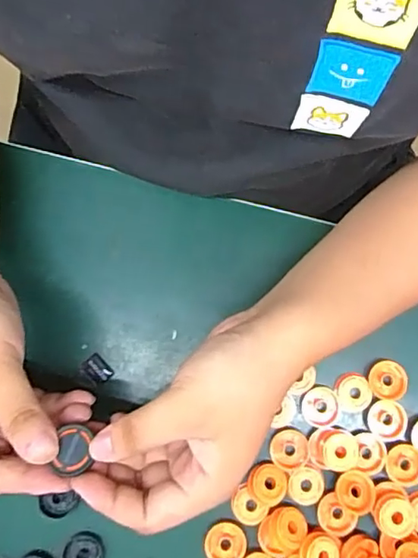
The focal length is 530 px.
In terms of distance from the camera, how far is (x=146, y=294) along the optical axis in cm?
38.9

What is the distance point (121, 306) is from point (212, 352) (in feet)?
0.402

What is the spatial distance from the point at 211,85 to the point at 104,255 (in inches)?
6.33

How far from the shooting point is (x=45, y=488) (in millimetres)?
296

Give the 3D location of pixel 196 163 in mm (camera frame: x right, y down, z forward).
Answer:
(-8, -79, 361)

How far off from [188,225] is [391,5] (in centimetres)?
21.9

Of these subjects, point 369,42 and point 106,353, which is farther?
point 106,353

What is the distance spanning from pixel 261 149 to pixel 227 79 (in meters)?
0.068

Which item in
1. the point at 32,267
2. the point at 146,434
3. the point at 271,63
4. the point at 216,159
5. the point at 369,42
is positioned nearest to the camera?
the point at 369,42

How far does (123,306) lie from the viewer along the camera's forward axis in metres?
0.389

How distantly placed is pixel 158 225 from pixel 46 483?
18.1 cm

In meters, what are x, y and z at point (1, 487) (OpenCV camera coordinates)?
(-0.104, 0.104, 0.291)

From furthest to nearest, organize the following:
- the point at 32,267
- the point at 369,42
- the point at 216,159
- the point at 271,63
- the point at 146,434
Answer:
the point at 32,267 → the point at 216,159 → the point at 146,434 → the point at 271,63 → the point at 369,42

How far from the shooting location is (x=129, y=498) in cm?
28.9

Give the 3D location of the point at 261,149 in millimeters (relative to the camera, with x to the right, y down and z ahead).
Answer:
(34, -83, 334)

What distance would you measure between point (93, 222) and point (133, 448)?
0.177m

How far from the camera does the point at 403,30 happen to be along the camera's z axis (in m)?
0.209

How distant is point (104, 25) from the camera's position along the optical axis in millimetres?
251

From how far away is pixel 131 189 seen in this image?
393 mm

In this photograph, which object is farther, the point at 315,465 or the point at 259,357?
the point at 315,465

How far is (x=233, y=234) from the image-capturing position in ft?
1.257

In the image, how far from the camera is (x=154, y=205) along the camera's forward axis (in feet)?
1.288

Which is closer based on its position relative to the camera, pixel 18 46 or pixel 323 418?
pixel 18 46
